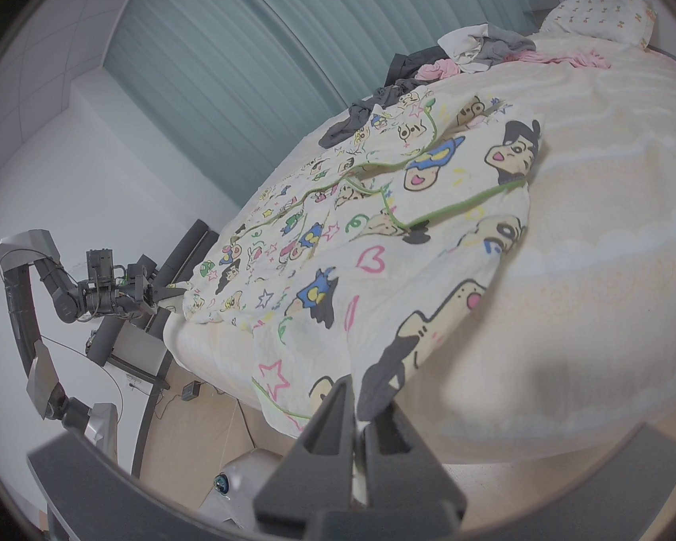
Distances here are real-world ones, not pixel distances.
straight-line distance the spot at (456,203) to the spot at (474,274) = 61 mm
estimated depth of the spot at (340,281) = 118 mm
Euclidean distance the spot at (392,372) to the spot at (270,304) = 138 mm
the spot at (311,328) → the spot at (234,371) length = 130 mm
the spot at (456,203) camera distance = 109 mm
